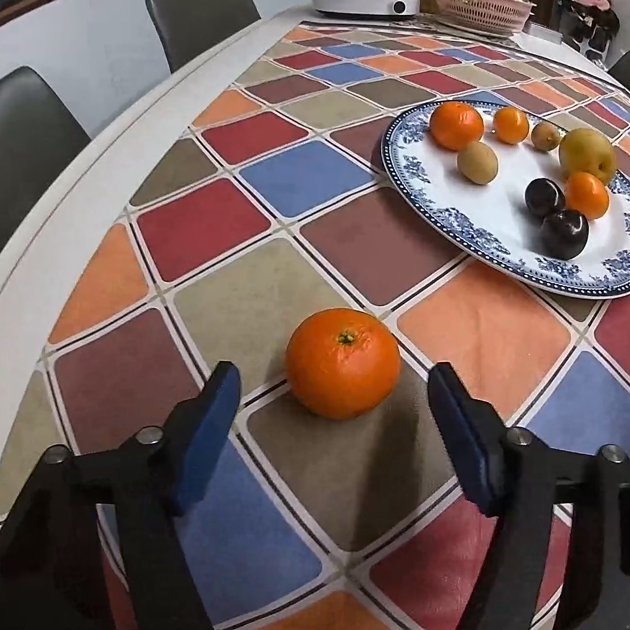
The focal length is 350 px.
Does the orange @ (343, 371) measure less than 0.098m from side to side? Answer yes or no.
yes
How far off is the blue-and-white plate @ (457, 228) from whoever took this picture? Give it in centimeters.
about 17.1cm
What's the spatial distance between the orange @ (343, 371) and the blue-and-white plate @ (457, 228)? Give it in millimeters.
about 104mm
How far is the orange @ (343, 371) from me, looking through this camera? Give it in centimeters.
about 10.8cm
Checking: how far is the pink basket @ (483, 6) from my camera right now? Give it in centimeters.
about 48.6cm
